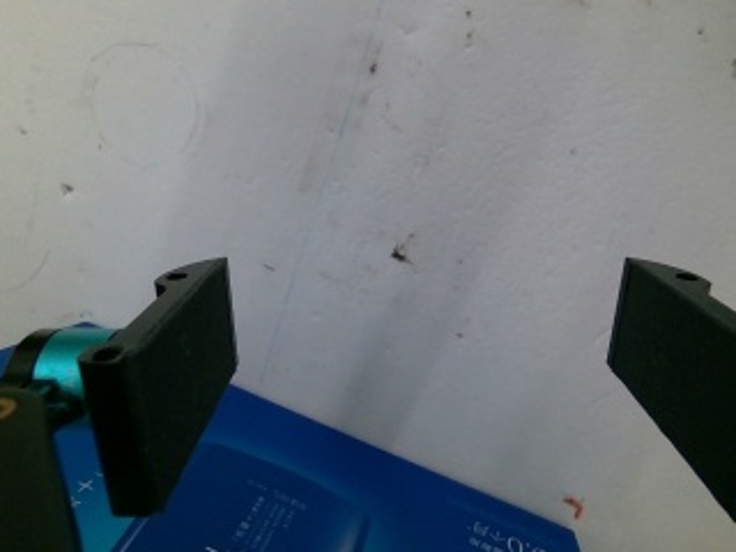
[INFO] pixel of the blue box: (293, 493)
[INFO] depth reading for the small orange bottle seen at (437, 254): No small orange bottle in view.
